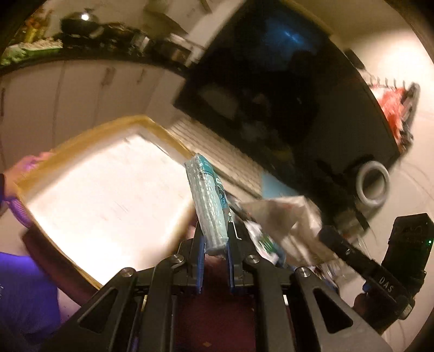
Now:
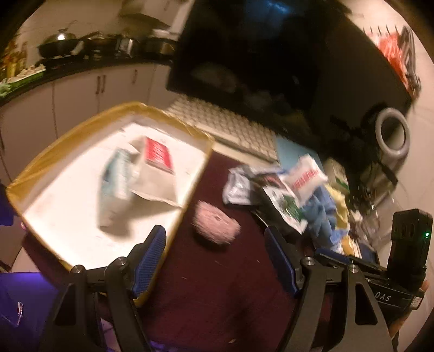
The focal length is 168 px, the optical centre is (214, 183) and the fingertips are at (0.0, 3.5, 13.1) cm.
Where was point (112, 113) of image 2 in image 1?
[123, 124]
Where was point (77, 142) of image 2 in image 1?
[85, 146]
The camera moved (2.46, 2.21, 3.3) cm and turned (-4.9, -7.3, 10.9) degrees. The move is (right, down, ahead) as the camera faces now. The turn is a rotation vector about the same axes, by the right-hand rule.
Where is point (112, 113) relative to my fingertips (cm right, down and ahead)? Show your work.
In image 1: (123, 124)
Lens distortion: too large to triangulate
Estimated depth ≈ 23.3 cm
Right of the camera ≈ -17.7 cm
Down from the camera ≈ -12.1 cm
Offset = (right, down, depth) − fingertips = (-17.7, -12.1, 23.3) − (0.0, 3.5, 13.1) = (-17.7, -15.6, 10.2) cm
Between the fingers? no
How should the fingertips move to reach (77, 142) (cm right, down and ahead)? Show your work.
In image 1: (85, 146)
Lens distortion: too large to triangulate
Estimated depth ≈ 17.7 cm
Right of the camera ≈ -20.0 cm
Down from the camera ≈ -5.9 cm
Offset = (right, down, depth) − fingertips = (-20.0, -5.9, 17.7) − (0.0, 3.5, 13.1) = (-20.0, -9.4, 4.6) cm
Between the fingers? no
